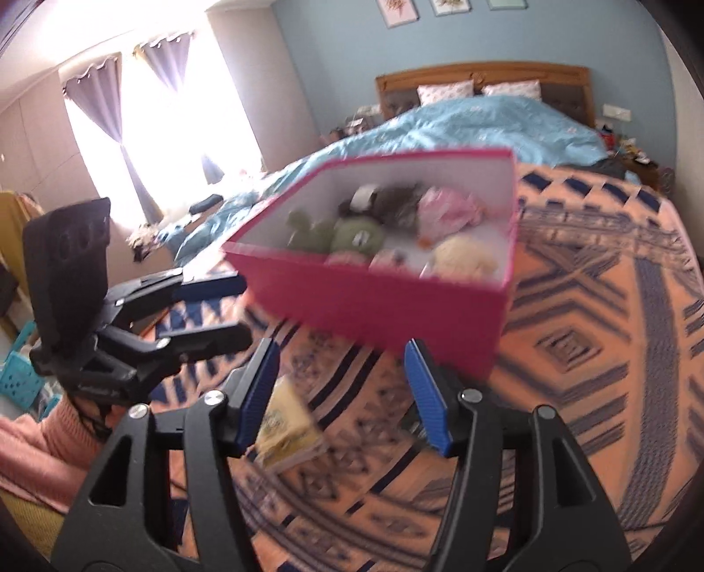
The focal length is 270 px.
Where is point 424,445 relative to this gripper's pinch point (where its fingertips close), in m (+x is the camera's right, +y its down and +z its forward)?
(0.056, 0.079, 0.024)

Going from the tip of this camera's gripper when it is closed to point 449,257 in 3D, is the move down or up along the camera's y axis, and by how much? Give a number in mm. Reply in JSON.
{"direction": "up", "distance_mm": 55}

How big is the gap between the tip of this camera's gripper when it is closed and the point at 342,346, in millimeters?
138

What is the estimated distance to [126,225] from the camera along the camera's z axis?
5.701ft

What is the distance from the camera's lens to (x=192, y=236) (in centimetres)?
100.8

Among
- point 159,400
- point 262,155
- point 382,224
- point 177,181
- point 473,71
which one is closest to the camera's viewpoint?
point 159,400

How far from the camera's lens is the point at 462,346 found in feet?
0.564

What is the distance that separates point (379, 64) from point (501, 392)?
2.548 metres

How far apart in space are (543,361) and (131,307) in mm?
330

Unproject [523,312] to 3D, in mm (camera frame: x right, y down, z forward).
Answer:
(175, 35, 215)

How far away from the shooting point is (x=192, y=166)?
208.6 cm

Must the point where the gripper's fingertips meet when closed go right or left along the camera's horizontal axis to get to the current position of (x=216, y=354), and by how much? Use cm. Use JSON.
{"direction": "left", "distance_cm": 6.7}

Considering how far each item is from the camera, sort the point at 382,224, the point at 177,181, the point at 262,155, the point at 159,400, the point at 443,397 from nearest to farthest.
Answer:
the point at 443,397 → the point at 159,400 → the point at 382,224 → the point at 177,181 → the point at 262,155

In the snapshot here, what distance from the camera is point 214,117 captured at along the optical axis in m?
2.024

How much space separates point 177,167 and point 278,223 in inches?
91.43

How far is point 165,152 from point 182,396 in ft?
7.962

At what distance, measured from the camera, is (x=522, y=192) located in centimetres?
35.0

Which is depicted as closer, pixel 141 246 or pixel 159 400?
pixel 159 400

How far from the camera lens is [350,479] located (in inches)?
6.32

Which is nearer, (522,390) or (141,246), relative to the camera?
(522,390)

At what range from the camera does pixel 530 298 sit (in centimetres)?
22.3

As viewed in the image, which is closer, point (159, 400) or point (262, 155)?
point (159, 400)

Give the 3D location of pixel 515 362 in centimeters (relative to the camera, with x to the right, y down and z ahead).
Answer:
(14.6, 7.2, 18.5)

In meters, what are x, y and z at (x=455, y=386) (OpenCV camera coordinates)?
(0.040, 0.039, 0.083)

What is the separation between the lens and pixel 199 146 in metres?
2.030

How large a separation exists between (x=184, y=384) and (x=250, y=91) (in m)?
2.631

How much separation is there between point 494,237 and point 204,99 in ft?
8.759
